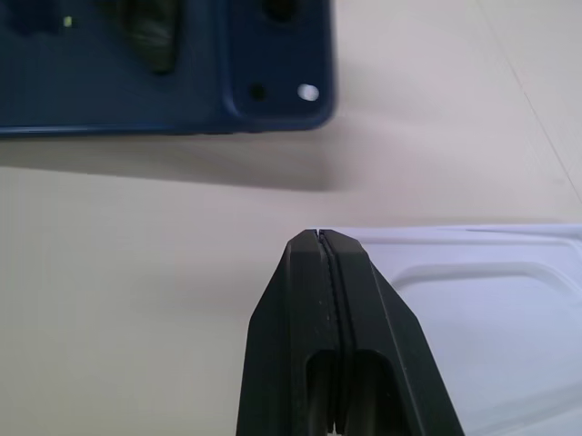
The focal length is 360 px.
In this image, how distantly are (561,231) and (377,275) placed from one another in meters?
0.182

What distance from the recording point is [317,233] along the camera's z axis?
0.089 metres

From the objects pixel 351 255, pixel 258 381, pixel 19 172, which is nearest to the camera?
pixel 258 381

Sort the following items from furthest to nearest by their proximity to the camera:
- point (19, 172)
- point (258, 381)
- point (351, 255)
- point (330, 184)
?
point (330, 184) > point (19, 172) > point (351, 255) > point (258, 381)

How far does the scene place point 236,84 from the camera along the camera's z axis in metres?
0.123

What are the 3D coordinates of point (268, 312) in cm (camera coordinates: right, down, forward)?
(-0.3, 1.7, 6.6)

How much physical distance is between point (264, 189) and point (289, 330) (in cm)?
9.8

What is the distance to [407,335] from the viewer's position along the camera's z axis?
0.062m

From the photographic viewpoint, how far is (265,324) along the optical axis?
0.064 metres

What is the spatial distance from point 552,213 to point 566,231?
0.012 meters

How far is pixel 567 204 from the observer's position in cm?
21.6

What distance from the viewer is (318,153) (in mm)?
174

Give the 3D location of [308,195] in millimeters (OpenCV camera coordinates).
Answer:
(10, -10, 158)

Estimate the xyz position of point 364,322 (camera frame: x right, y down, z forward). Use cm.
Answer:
(1.3, 1.8, 6.1)

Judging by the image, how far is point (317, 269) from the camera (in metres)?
0.072

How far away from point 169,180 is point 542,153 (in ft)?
0.807

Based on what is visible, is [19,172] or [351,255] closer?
[351,255]

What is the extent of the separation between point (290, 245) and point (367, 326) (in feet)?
0.088

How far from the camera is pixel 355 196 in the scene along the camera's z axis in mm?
166

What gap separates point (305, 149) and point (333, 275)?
0.111 m

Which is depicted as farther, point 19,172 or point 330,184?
point 330,184

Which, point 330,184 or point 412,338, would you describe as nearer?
point 412,338

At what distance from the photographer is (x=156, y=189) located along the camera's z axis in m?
0.136
